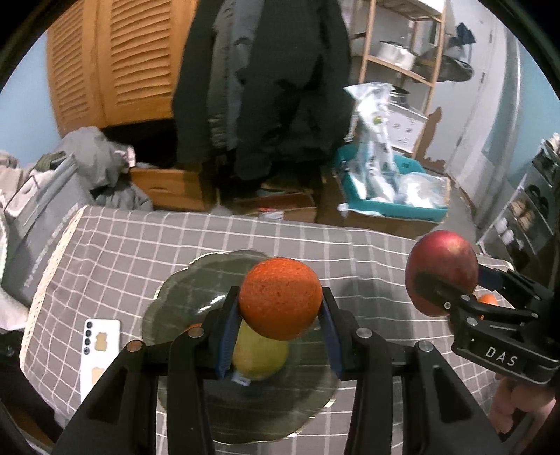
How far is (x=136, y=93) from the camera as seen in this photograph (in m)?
0.456

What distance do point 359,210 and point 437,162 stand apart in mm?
1675

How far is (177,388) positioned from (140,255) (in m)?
0.334

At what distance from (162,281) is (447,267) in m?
0.354

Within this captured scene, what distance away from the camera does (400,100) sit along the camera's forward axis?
631mm

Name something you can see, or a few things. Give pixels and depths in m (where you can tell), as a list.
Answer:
- yellow-green fruit (260,360): 0.187 m
- grey checked tablecloth (122,245): 0.314 m
- dark glass plate (182,294)
- white phone (99,350)

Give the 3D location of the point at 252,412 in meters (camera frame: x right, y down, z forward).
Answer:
(-0.031, 0.212, 0.193)

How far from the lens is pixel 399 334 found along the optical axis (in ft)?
0.844

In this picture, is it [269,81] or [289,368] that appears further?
[269,81]

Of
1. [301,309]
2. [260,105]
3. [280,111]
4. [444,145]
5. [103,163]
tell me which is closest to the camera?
[301,309]

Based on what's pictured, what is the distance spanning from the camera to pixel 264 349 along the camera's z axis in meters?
0.196

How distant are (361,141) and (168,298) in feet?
1.887

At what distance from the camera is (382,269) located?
32.4 centimetres

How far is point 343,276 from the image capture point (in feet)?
1.018

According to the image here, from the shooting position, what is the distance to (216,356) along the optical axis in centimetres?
6.7

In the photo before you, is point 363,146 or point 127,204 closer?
point 363,146

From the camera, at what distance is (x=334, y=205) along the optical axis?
60.7 cm

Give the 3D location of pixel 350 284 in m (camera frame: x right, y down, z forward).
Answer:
(0.105, 0.070, 0.299)
